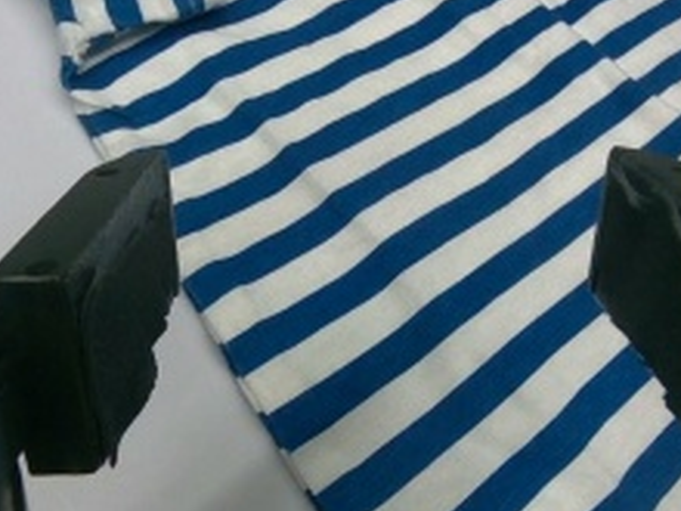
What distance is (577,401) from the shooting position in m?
0.160

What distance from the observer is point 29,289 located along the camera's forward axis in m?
0.071

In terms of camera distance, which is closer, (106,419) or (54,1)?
(106,419)

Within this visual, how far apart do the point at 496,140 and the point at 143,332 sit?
0.132 m

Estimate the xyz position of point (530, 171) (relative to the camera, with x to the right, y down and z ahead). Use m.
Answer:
(0.054, -0.024, 0.190)

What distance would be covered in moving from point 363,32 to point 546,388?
11.8 cm

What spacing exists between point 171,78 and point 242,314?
2.97 inches

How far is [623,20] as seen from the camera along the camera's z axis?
0.745ft

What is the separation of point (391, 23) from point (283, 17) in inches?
1.35

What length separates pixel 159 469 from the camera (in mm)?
143

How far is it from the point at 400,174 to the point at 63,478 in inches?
4.29

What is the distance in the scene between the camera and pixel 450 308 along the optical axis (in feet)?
0.546

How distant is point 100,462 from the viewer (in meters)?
0.079

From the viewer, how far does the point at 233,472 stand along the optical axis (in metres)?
0.145

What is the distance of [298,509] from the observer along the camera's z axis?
0.144 metres

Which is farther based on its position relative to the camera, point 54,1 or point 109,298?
point 54,1

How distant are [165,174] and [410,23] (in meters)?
0.133

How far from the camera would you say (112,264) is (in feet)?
0.266

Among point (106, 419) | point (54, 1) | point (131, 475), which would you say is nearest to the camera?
point (106, 419)

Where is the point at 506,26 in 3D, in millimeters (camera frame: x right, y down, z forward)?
(54, -75, 215)

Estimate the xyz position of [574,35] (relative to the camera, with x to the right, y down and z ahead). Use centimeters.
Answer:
(7.7, -7.3, 21.8)

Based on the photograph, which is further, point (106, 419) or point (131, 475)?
point (131, 475)

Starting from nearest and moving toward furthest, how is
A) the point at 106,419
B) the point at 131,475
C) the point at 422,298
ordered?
the point at 106,419 < the point at 131,475 < the point at 422,298
